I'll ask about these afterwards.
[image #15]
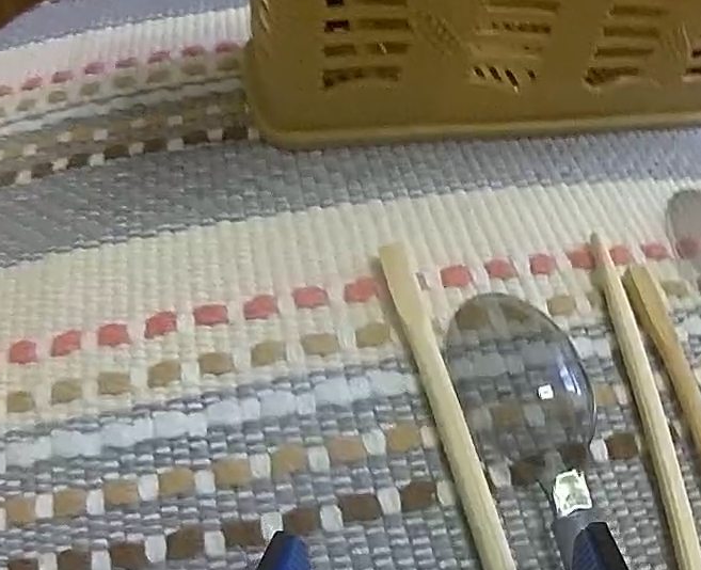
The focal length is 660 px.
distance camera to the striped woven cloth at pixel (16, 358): 15 centimetres
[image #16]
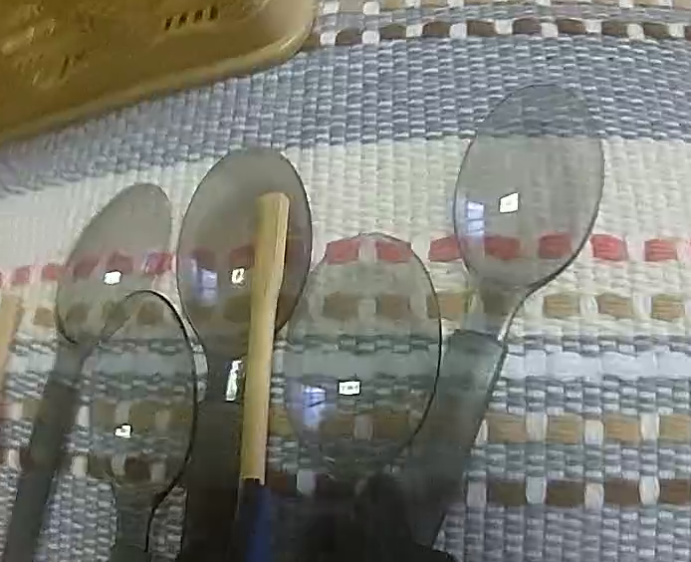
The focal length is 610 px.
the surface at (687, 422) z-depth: 12 centimetres
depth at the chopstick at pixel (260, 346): 14 centimetres
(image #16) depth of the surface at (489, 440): 13 centimetres
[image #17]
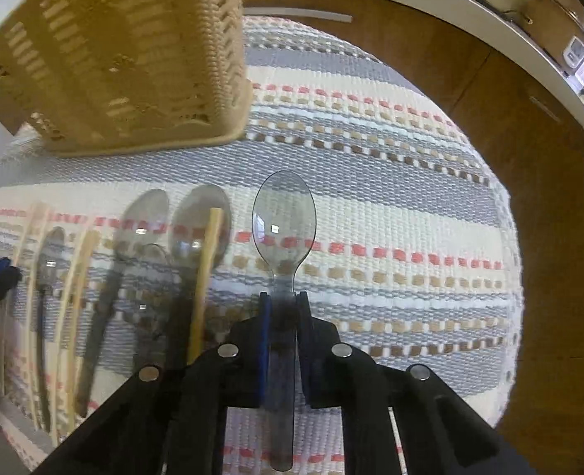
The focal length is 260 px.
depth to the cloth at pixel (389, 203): 15 centimetres
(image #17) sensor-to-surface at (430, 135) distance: 17 centimetres
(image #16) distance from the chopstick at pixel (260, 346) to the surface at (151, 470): 4 centimetres
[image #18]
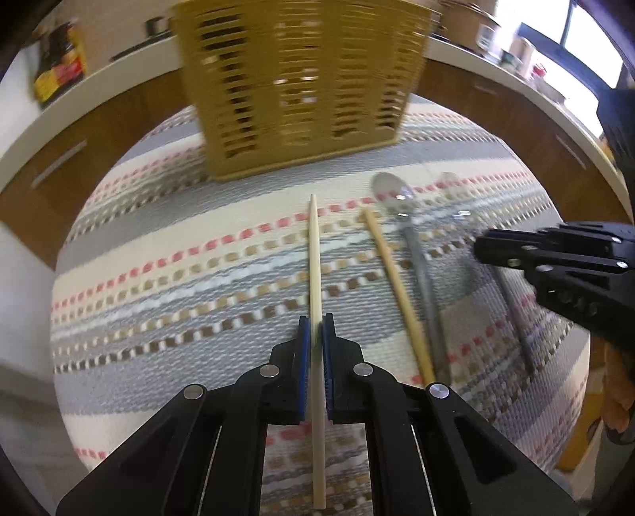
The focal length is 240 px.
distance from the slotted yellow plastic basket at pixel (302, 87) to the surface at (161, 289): 16 centimetres
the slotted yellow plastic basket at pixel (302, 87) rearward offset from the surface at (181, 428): 9 centimetres
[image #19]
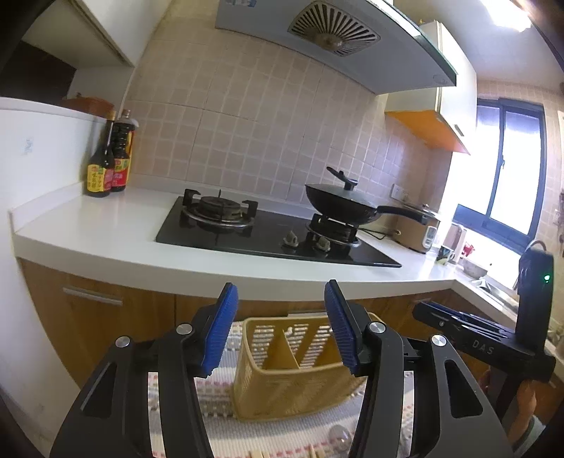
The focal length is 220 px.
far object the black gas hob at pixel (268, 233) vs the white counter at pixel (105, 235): the black gas hob
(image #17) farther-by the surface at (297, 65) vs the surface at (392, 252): 5 centimetres
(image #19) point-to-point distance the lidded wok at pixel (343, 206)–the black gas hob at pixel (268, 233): 26 centimetres
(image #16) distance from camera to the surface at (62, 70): 17 centimetres
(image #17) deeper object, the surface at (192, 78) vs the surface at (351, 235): the surface at (351, 235)
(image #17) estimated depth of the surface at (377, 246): 14 centimetres
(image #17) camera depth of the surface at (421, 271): 14 centimetres
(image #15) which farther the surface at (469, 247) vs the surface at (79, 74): the surface at (79, 74)
